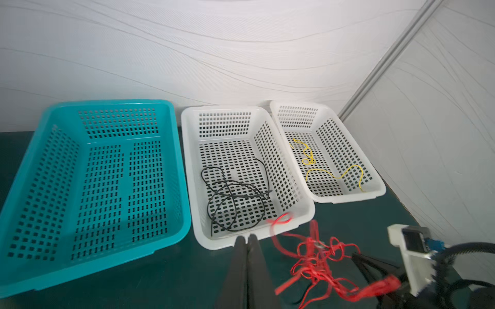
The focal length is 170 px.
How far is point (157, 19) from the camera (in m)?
0.364
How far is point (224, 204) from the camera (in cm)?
45.2
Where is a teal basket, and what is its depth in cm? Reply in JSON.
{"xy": [97, 204], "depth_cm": 38.8}
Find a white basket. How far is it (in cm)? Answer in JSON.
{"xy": [229, 135], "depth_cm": 57.6}
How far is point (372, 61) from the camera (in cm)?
63.5
